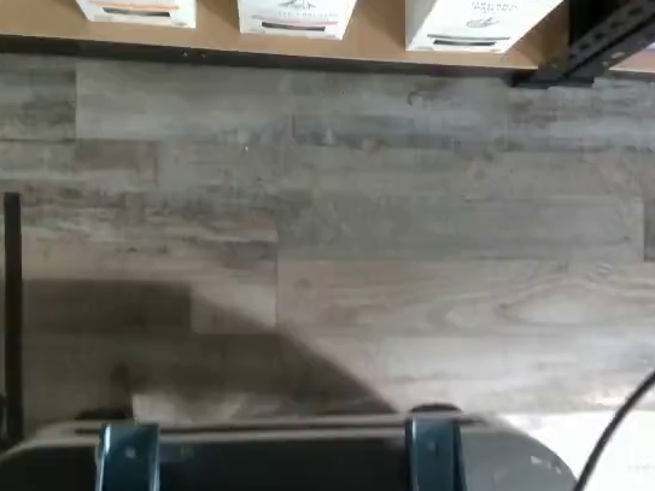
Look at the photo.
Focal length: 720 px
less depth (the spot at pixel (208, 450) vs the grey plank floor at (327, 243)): the spot at pixel (208, 450)
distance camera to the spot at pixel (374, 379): 92 centimeters
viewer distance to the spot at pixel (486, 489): 57 centimeters
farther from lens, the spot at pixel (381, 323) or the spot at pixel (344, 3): the spot at pixel (381, 323)
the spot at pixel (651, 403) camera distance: 97 centimeters
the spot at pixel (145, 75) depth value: 91 centimeters
